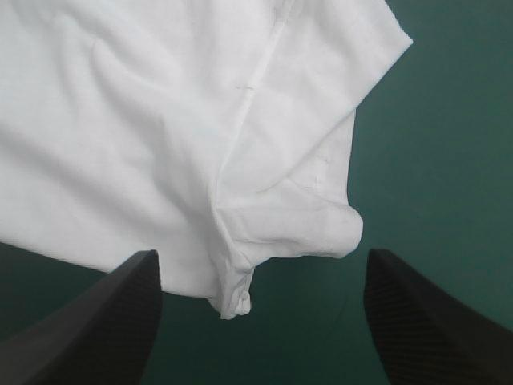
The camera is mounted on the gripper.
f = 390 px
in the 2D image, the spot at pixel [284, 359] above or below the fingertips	below
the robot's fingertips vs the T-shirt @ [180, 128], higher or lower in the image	lower
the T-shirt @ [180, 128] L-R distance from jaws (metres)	0.050 left
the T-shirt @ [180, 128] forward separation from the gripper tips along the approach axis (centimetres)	14.7
